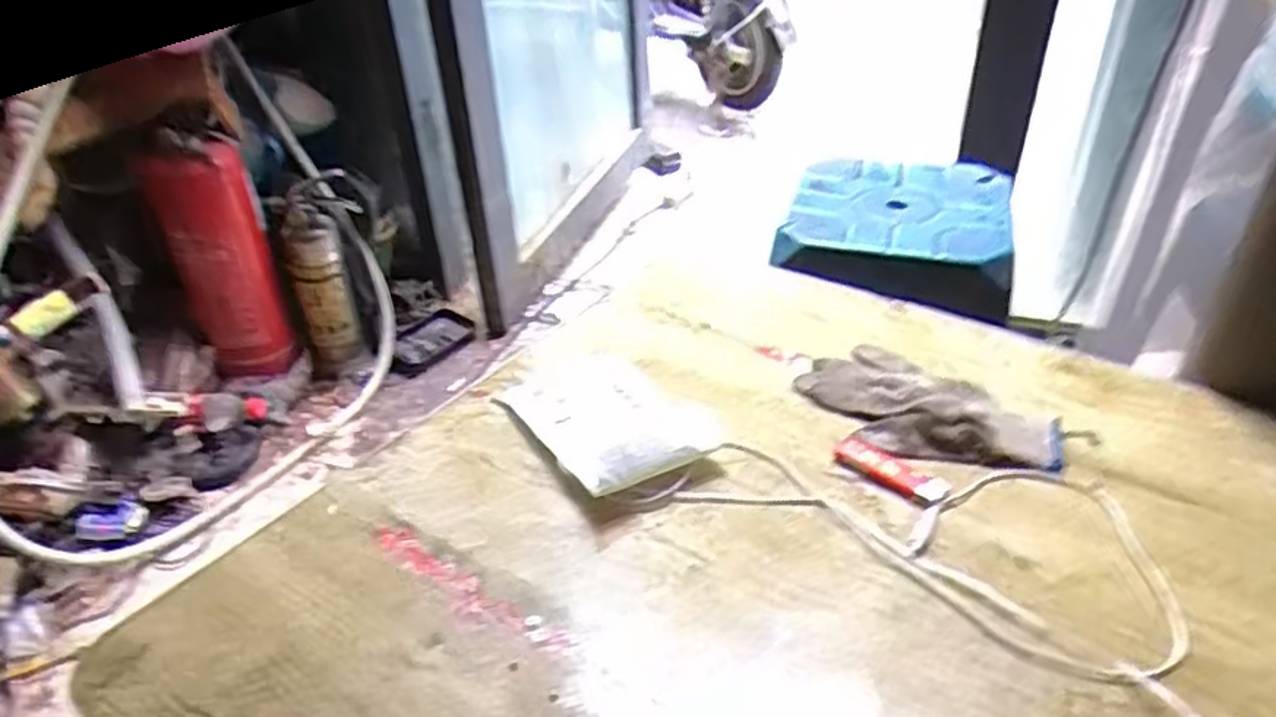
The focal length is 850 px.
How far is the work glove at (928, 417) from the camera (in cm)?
65.7
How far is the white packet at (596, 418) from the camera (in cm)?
65.1
